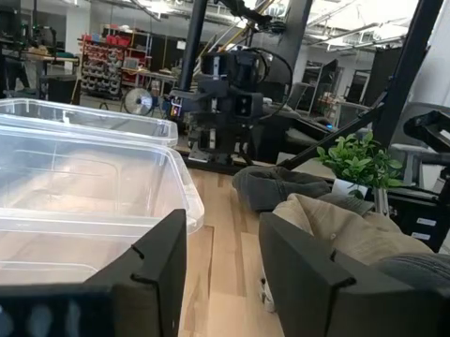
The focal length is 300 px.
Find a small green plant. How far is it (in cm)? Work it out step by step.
Pixel: (360, 163)
Edges: (337, 138), (386, 189)
Size in the image = sqrt((386 - 337)^2 + (189 - 138)^2) = 71 px
Physical size ≈ 14.1 cm
Distance = focal length * physical size / size in the image = 300 * 14.1 / 71 = 59.6 cm
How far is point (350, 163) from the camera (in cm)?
60.8
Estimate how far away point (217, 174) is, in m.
0.766
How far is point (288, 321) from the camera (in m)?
0.082
